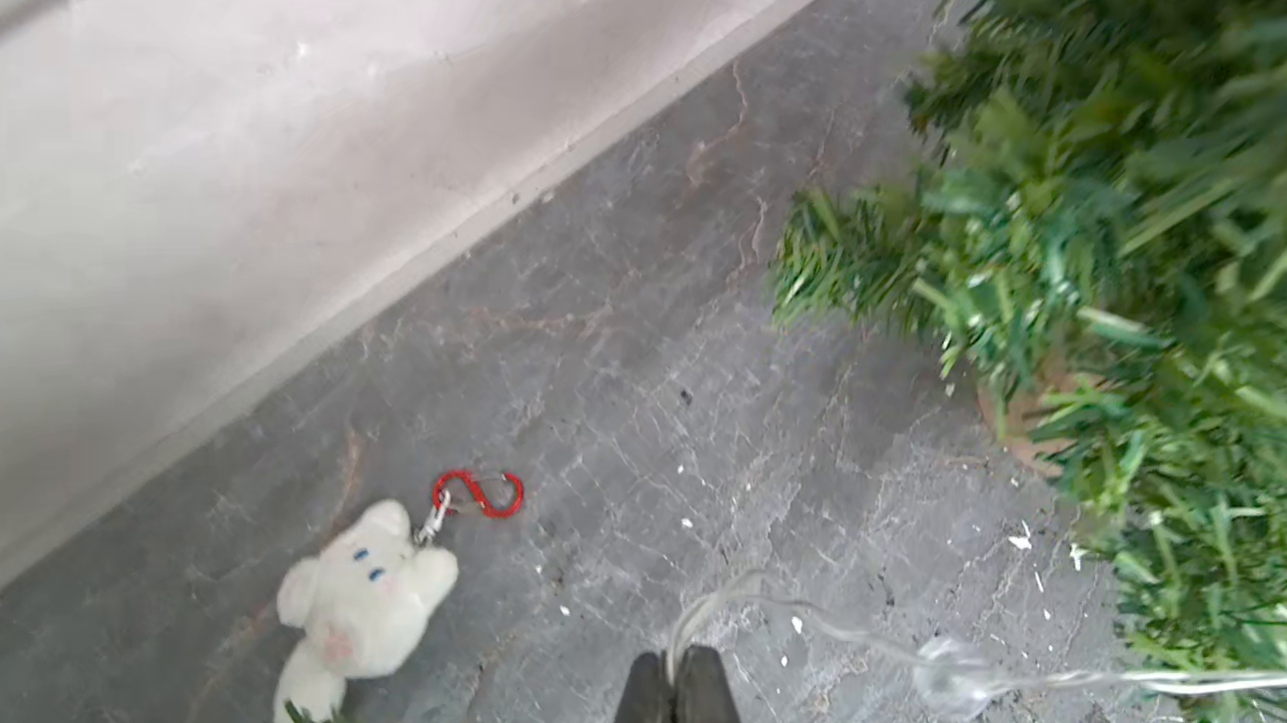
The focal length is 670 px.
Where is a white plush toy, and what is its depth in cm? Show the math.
Pixel: (362, 597)
Edges: (303, 560), (389, 673)
Span in pixels = sqrt((389 - 303)^2 + (673 - 560)^2) = 142 px
Actual span ≈ 6.7 cm
Depth = focal length * actual span / span in pixels = 670 * 6.7 / 142 = 31.6 cm
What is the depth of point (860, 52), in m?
0.475
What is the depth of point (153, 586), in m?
0.374
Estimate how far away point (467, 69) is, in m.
0.410
